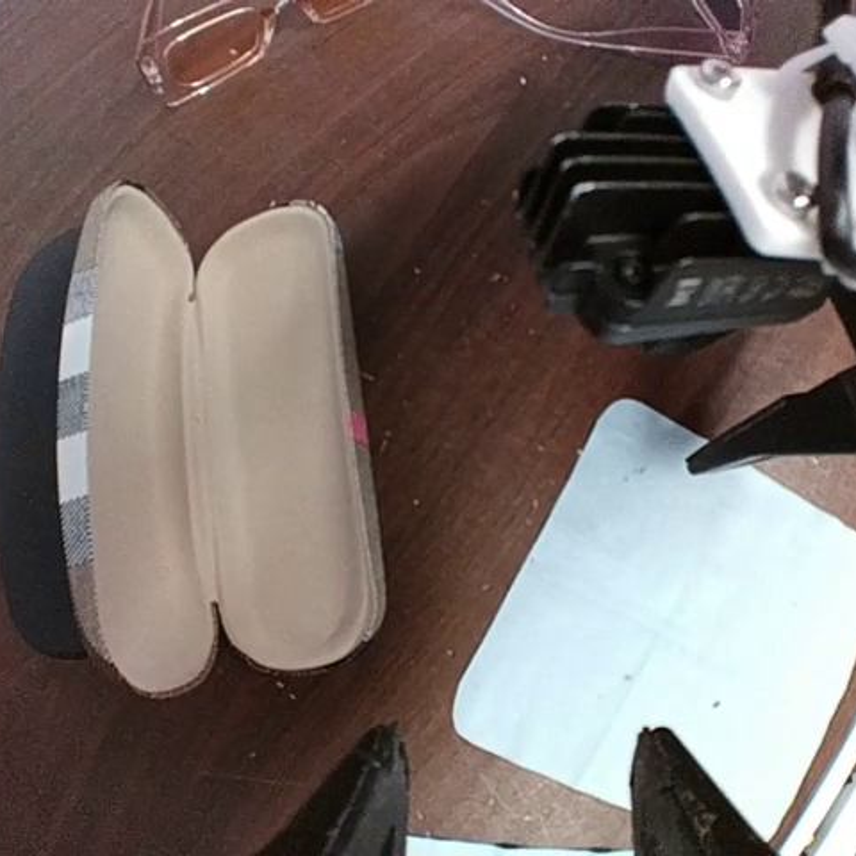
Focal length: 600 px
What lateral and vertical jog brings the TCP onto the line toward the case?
10.4 cm left / 0.4 cm up
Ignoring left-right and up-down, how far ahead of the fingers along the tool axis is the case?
about 10.5 cm
